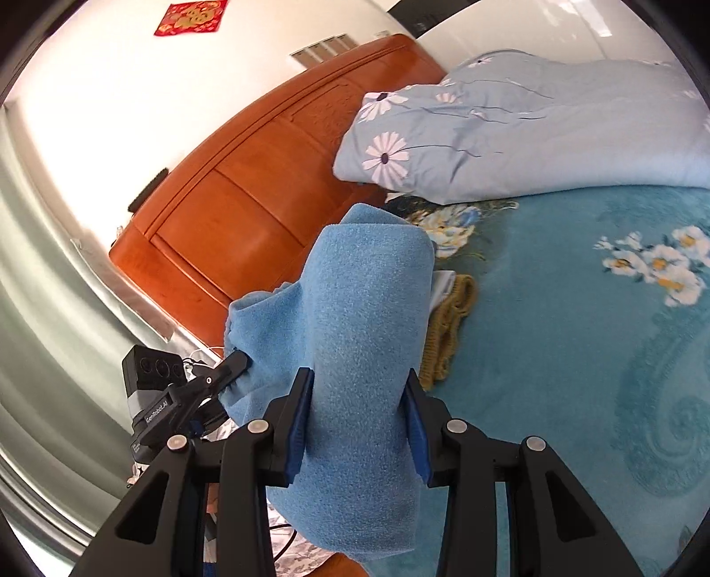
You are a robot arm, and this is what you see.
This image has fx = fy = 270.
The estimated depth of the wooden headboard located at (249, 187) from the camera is 716 millimetres.
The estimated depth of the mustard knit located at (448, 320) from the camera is 369 millimetres.
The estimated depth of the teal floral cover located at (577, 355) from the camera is 228 millimetres.
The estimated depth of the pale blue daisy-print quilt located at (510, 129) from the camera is 519 millimetres.
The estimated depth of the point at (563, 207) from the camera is 359 millimetres.
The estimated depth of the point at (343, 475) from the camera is 90 millimetres.
